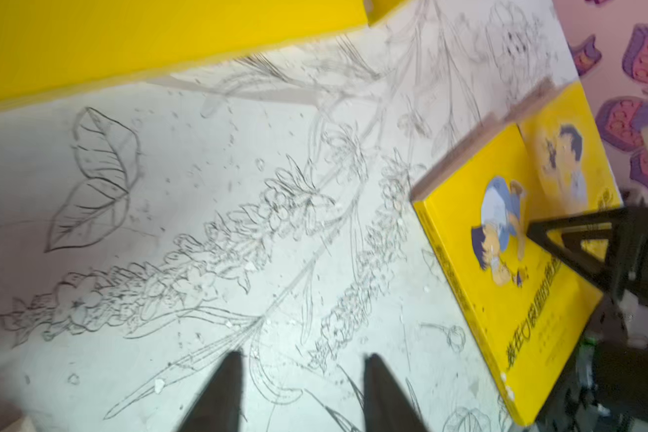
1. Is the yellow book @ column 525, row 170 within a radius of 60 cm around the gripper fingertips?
Yep.
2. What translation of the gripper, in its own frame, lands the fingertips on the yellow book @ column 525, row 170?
Right 22.2 cm, then down 4.6 cm, then forward 23.0 cm.
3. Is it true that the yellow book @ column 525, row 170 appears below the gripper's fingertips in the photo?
Nope.
